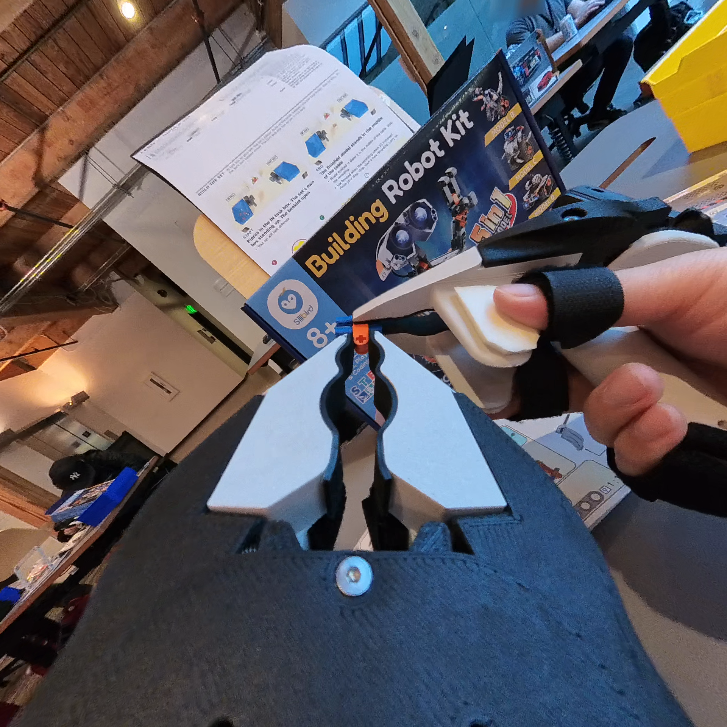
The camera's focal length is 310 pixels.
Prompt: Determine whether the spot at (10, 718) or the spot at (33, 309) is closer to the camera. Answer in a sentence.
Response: The spot at (10, 718) is closer to the camera.

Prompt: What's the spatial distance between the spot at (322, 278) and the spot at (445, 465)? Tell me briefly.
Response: roughly 24.2 centimetres

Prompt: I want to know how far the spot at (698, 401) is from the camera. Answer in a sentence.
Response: I'd estimate 9.8 centimetres.

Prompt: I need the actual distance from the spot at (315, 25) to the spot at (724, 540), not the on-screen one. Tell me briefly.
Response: About 490.4 centimetres.

